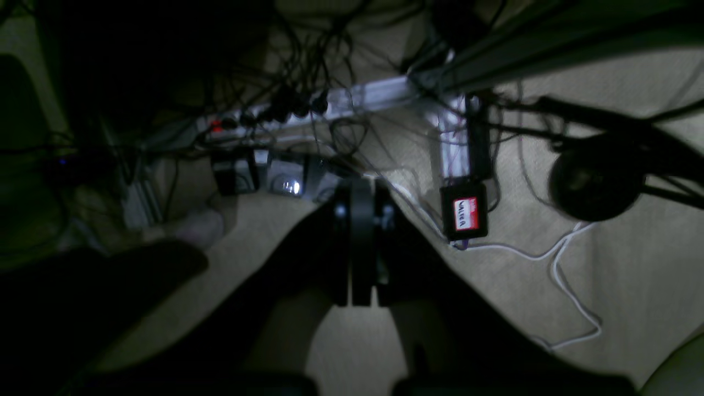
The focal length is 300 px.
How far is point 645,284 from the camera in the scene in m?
0.318

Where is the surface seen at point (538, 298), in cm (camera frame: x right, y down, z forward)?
(20.2, 11.0, 33.4)

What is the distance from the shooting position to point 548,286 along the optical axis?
0.329 meters

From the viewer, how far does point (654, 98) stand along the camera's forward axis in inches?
10.61

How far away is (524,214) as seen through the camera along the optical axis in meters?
0.310

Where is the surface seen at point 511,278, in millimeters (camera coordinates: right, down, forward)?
(170, 85, 330)

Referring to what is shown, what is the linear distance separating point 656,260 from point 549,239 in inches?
4.49

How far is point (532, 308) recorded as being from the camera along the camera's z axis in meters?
0.338

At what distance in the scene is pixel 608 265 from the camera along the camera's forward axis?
316mm

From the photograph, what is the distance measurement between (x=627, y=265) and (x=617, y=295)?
0.120ft

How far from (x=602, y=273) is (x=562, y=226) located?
7.2 centimetres

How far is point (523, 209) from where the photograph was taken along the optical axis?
309 mm

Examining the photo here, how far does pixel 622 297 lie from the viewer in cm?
32.4

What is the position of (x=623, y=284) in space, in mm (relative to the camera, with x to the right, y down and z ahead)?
(289, 91, 320)

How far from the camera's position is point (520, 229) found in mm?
314
